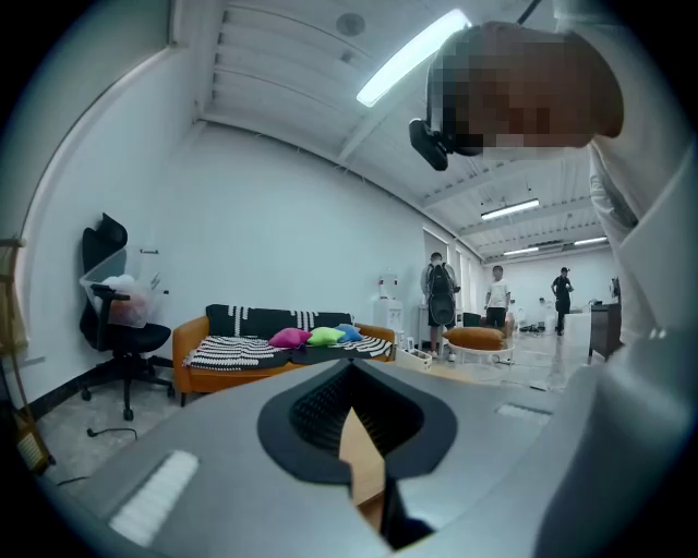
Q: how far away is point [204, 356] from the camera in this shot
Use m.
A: 0.74 m.
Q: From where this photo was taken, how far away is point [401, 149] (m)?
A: 1.89 m.
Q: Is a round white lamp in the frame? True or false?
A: False.
